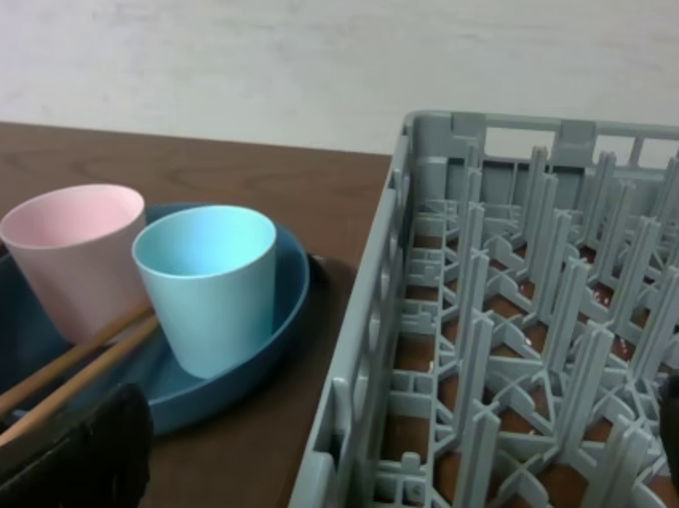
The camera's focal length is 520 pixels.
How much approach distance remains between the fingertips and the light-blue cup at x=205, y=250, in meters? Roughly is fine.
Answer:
Roughly 0.21 meters.
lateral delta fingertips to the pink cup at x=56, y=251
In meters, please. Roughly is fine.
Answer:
0.18 meters to the left, approximately.
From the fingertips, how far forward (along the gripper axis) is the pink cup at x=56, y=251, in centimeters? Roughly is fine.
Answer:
It's 17 centimeters.
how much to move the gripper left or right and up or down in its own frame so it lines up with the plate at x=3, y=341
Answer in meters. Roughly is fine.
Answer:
The alignment correction needed for the plate at x=3, y=341 in the end effector's frame is 0.24 meters to the left and 0.11 meters down.
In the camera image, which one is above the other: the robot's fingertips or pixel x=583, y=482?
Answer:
The robot's fingertips appear above pixel x=583, y=482 in the camera image.
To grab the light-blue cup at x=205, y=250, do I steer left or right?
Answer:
left
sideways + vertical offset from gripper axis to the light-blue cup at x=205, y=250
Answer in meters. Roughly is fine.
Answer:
Shift 0.12 meters to the left and 0.07 meters down.
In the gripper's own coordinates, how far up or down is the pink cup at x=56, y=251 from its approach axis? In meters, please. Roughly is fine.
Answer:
The up/down move of the end effector in its own frame that lines it up with the pink cup at x=56, y=251 is 0.05 meters down.
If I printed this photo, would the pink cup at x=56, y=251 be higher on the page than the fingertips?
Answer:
Yes.
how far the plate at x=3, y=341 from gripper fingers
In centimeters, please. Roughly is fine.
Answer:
Distance is 32 centimeters.
